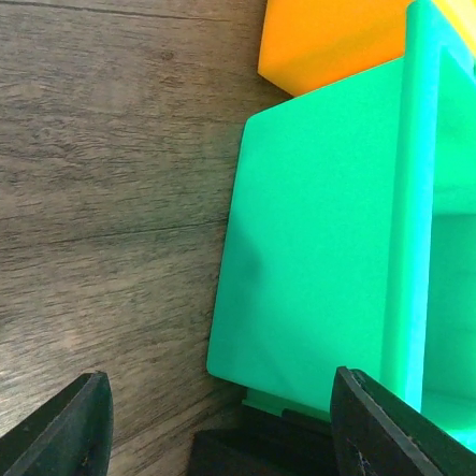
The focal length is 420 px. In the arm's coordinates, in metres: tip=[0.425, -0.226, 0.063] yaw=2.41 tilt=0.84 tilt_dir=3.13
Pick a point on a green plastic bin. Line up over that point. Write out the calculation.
Green plastic bin: pixel (379, 179)
Spot straight below the gripper: (119, 361)
Error right in the picture ~ 0.042 m
Error up in the picture ~ 0.052 m
Picture right, in the arm's axes = (cos(yaw), sin(yaw)) = (cos(2.41), sin(2.41)) = (-0.744, 0.668)
Picture up, in the arm's axes = (-sin(yaw), cos(yaw)) = (-0.668, -0.744)
Move = error right * picture right + error up * picture up = 0.042 * (-0.744, 0.668) + 0.052 * (-0.668, -0.744) = (-0.066, -0.011) m
Target = tip + move = (0.425, -0.226) + (-0.066, -0.011) = (0.359, -0.237) m
Distance to move = sqrt((-0.066)**2 + (-0.011)**2) = 0.067 m
Lined up already (within 0.02 m)? 0.067 >= 0.02, so no
